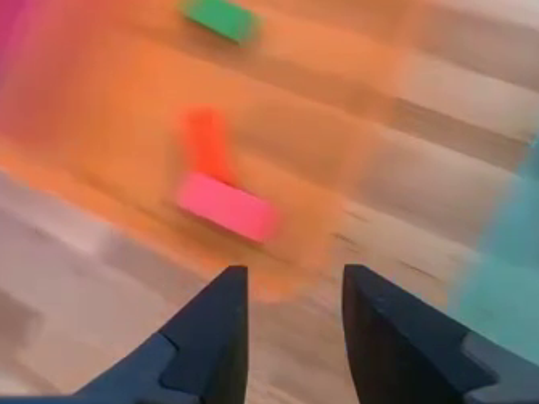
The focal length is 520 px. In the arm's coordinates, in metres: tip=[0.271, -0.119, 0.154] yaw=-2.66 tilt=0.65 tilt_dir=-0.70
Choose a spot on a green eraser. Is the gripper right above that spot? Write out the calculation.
Green eraser: pixel (216, 16)
Where the gripper would land: (362, 306)
Offset right in the image ≈ -0.077 m
Offset up in the image ≈ 0.170 m
Image right, in the arm's axes = (cos(yaw), sin(yaw)) = (cos(-2.66), sin(-2.66)) = (-0.886, -0.463)
Image up, in the arm's axes = (-sin(yaw), cos(yaw)) = (0.463, -0.886)
Move = offset right × image right + offset up × image up = -0.077 × (-0.886, -0.463) + 0.170 × (0.463, -0.886) = (0.147, -0.115) m
New position = tip + move = (0.271, -0.119) + (0.147, -0.115) = (0.418, -0.234) m
Distance to move = √(0.147² + (-0.115)²) = 0.187 m
Lined up (within 0.02 m)? 0.187 ≥ 0.02, so no
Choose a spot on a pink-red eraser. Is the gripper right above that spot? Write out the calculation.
Pink-red eraser: pixel (226, 210)
Where the gripper would land: (362, 306)
Offset right in the image ≈ -0.068 m
Offset up in the image ≈ 0.050 m
Image right, in the arm's axes = (cos(yaw), sin(yaw)) = (cos(-2.66), sin(-2.66)) = (-0.886, -0.463)
Image up, in the arm's axes = (-sin(yaw), cos(yaw)) = (0.463, -0.886)
Move = offset right × image right + offset up × image up = -0.068 × (-0.886, -0.463) + 0.050 × (0.463, -0.886) = (0.083, -0.013) m
New position = tip + move = (0.271, -0.119) + (0.083, -0.013) = (0.354, -0.132) m
Distance to move = √(0.083² + (-0.013)²) = 0.084 m
Lined up (within 0.02 m)? 0.084 ≥ 0.02, so no
